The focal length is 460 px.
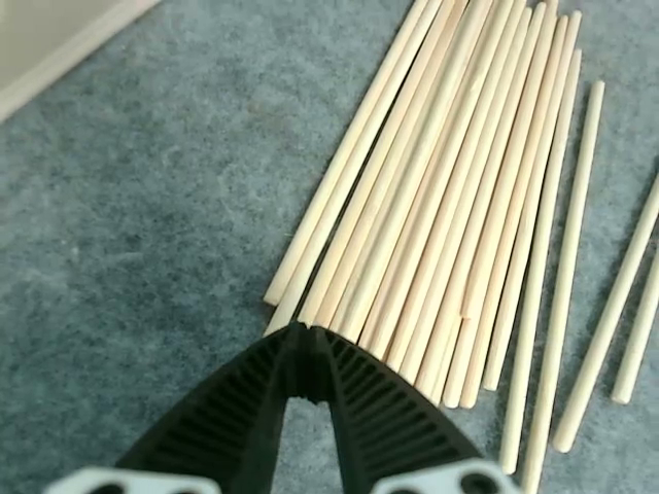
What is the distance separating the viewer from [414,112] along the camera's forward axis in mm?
210

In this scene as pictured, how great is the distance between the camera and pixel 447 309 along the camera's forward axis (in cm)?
17.7

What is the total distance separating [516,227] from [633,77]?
0.131 m

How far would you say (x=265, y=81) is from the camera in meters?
0.205

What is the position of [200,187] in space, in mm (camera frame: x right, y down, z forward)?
(-53, -23, 181)

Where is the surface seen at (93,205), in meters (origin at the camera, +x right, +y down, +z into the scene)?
(-0.089, -0.015, 0.171)

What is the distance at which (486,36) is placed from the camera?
235 mm

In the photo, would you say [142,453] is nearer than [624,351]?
Yes

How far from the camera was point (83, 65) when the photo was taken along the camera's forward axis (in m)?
0.188

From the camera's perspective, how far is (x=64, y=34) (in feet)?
0.620

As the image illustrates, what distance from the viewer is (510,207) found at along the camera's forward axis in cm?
20.3

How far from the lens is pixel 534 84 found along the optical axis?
0.231m

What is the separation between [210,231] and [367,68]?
0.362 feet

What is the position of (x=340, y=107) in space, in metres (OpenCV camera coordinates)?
(0.001, -0.063, 0.210)

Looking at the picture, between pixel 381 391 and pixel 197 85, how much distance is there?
6.07 inches

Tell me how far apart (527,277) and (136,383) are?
0.155 m

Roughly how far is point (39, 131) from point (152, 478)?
0.151 m

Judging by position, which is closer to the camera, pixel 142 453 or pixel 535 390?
pixel 142 453

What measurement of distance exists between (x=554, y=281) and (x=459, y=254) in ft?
0.151

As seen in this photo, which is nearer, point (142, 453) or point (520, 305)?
point (142, 453)

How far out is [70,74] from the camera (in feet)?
0.611
